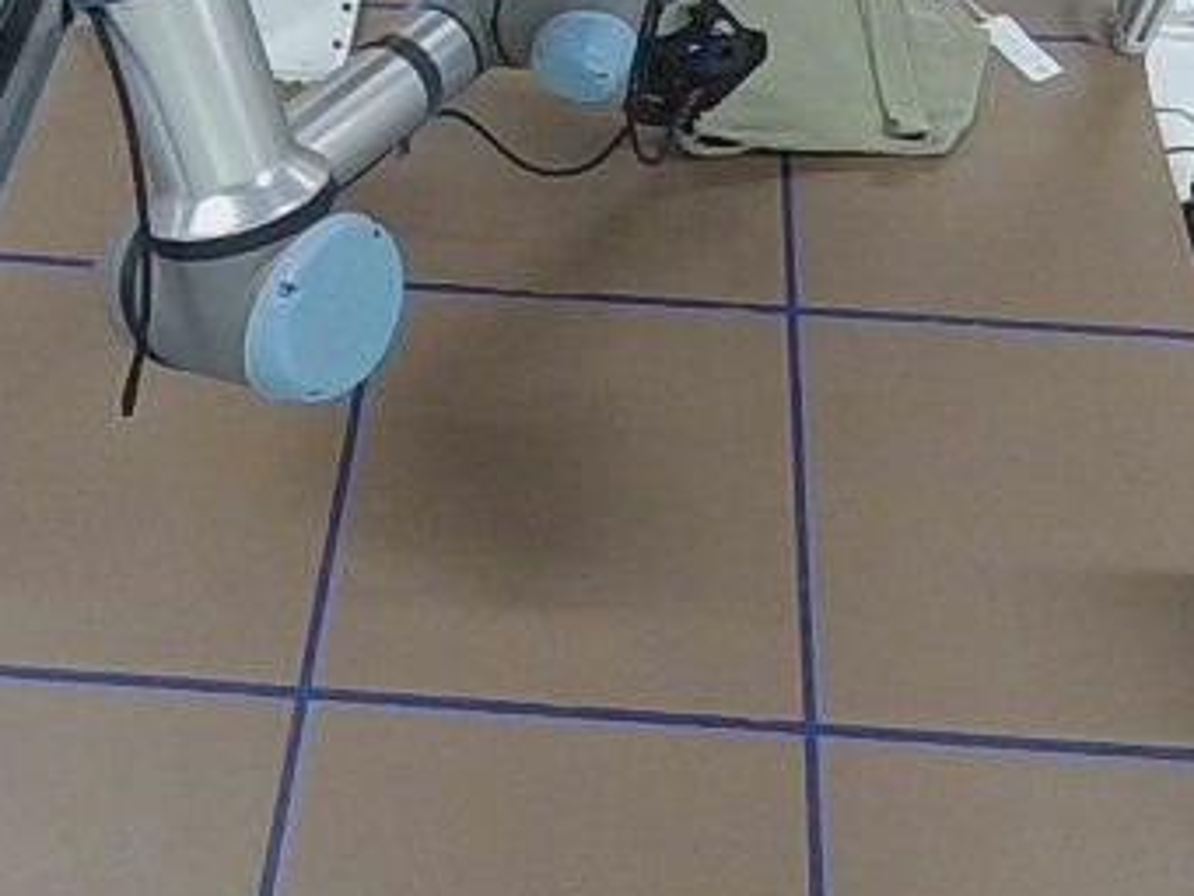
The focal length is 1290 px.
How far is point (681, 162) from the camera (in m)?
1.345
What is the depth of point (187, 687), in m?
1.023
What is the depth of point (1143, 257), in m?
1.271
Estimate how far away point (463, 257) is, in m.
1.269
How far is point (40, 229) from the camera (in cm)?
128.4
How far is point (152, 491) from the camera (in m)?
1.119
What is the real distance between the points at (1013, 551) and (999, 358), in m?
0.198
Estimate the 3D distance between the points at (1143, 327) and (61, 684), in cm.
100.8
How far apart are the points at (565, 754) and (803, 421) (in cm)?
36.9
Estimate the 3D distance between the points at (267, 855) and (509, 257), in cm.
58.3
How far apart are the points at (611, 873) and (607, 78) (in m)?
0.600
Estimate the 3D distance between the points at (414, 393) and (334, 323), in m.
0.422
